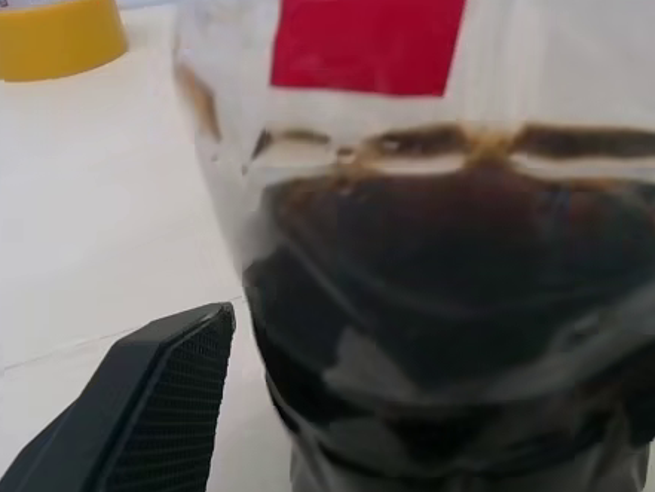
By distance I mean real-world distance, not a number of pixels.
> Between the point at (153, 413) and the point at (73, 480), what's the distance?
1.2 centimeters
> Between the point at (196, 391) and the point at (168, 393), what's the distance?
0.9 centimeters
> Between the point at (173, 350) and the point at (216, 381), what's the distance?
1.5 centimeters
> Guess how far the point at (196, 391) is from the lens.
8.3 centimeters
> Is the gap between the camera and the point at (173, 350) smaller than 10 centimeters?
yes
